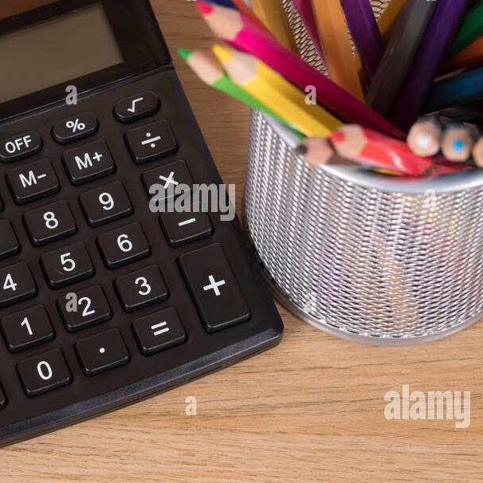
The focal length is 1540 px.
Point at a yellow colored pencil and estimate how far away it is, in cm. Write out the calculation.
Pixel: (275, 92)
Opposite edges: (214, 48), (331, 131)
Apparent size = √((331 − 214)² + (131 − 48)²) = 143 px
Real size ≈ 3.6 cm
Depth = focal length × real size / apparent size = 1540 × 3.6 / 143 = 38.8 cm
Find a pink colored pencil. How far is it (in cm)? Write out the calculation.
Pixel: (292, 67)
Opposite edges: (195, 3), (402, 138)
Apparent size = √((402 − 195)² + (138 − 3)²) = 247 px
Real size ≈ 6.4 cm
Depth = focal length × real size / apparent size = 1540 × 6.4 / 247 = 39.9 cm
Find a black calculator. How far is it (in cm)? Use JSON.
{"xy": [32, 198], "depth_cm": 50.3}
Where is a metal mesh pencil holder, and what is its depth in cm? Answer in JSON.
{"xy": [379, 217], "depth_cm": 43.5}
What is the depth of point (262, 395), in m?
0.505
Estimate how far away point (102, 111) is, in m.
0.515
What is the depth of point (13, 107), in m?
0.519
